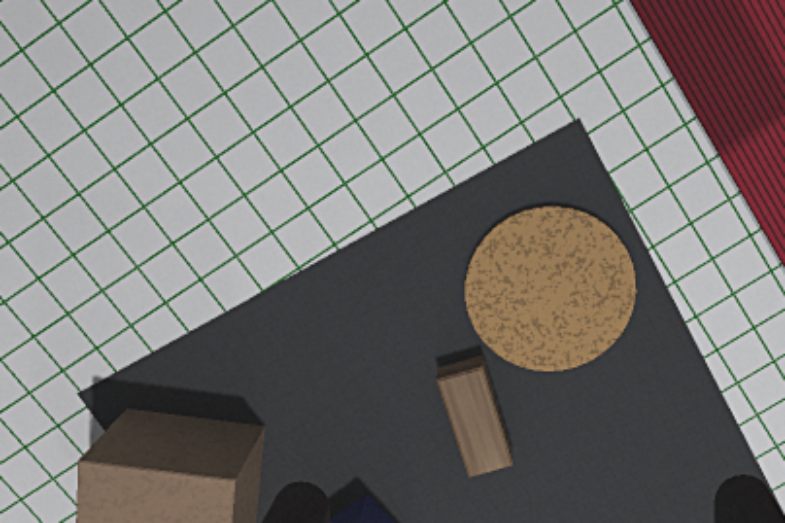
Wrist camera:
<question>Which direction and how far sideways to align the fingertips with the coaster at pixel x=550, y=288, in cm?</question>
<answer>right by 1.8cm</answer>
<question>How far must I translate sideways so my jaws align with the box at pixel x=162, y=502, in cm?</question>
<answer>left by 17.2cm</answer>
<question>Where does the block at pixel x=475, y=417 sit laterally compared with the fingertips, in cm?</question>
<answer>left by 2.2cm</answer>
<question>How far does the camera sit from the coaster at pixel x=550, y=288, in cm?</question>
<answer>~45.3cm</answer>
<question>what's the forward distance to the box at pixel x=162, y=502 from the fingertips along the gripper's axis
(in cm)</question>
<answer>~22.9cm</answer>
